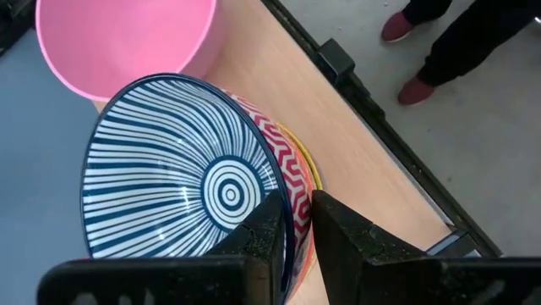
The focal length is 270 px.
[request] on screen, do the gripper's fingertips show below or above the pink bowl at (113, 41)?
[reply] below
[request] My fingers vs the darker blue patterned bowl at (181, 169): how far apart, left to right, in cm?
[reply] left: 6.3
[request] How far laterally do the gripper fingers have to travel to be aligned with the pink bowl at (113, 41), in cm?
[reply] left: 15.5
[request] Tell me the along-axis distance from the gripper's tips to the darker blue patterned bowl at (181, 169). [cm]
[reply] 4.9
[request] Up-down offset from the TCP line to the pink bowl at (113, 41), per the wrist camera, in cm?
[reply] up: 6.8
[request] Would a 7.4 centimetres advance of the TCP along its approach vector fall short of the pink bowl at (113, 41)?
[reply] yes
